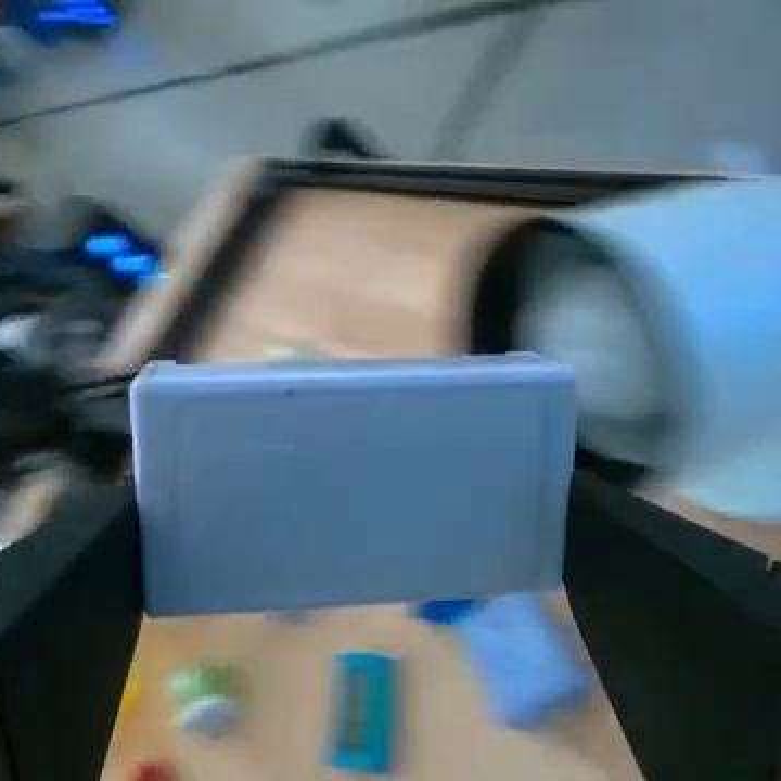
the lavender block grip opening: 3.5 centimeters.
the lavender block real-world length: 6.1 centimeters.
distance camera to the lavender block: 9.8 centimeters.
